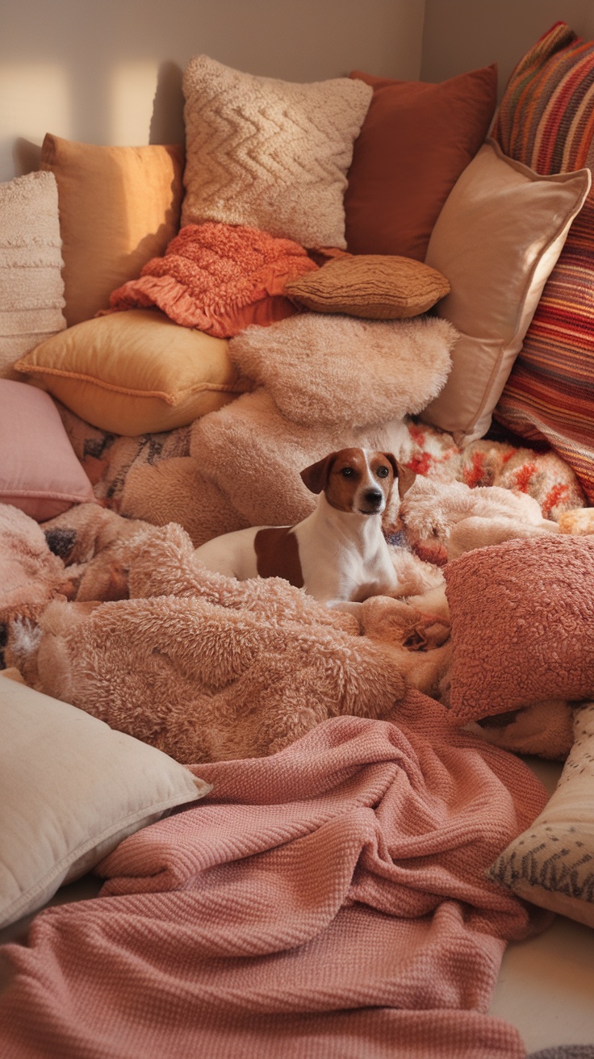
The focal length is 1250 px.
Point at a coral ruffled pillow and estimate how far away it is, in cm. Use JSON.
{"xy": [219, 278], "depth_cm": 243.5}
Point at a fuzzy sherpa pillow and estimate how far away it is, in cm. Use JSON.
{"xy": [347, 366], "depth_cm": 225.4}
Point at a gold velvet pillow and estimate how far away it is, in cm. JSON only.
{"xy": [135, 373], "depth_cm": 232.9}
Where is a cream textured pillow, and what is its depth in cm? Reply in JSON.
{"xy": [495, 275], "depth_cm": 233.7}
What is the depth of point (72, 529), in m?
2.280
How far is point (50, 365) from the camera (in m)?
2.431
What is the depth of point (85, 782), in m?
1.617
